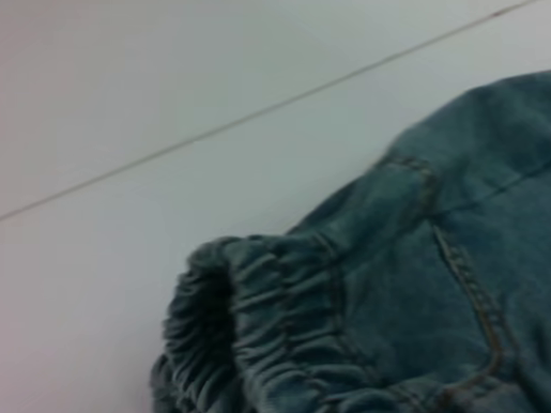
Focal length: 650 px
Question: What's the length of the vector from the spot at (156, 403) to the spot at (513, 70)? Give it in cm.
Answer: Roughly 30.2 centimetres.

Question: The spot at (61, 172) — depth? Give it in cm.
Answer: Depth: 35.6 centimetres.

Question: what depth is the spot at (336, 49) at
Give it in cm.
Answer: Close to 44.9 centimetres.

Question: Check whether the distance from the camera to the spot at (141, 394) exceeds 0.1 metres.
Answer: yes

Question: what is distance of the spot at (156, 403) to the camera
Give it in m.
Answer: Close to 0.243 metres.

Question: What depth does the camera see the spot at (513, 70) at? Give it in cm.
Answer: Roughly 41.4 centimetres from the viewpoint.

